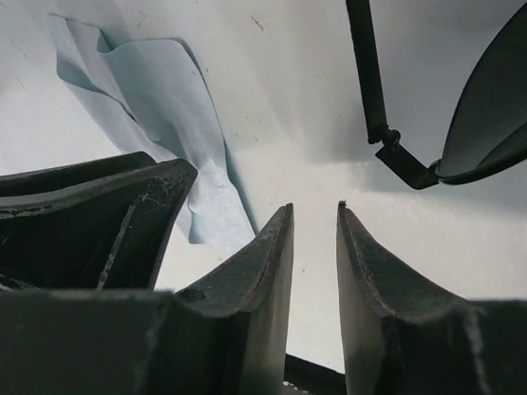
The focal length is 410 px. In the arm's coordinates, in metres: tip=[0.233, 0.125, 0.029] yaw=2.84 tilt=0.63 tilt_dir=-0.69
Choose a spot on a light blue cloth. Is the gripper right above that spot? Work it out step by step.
Light blue cloth: pixel (138, 85)
Where the gripper would land: (342, 184)
Error right in the picture: about -0.120 m
Error up in the picture: about 0.010 m
Picture right, in the arm's axes = (cos(yaw), sin(yaw)) = (cos(2.84), sin(2.84)) = (-0.955, 0.297)
Picture up, in the arm's axes = (-sin(yaw), cos(yaw)) = (-0.297, -0.955)
Move = error right * picture right + error up * picture up = -0.120 * (-0.955, 0.297) + 0.010 * (-0.297, -0.955) = (0.112, -0.045) m
Goal = tip + move = (0.233, 0.125) + (0.112, -0.045) = (0.345, 0.080) m
Length of the move = sqrt(0.112^2 + (-0.045)^2) = 0.121 m
Lined up (within 0.02 m)? 0.121 >= 0.02, so no
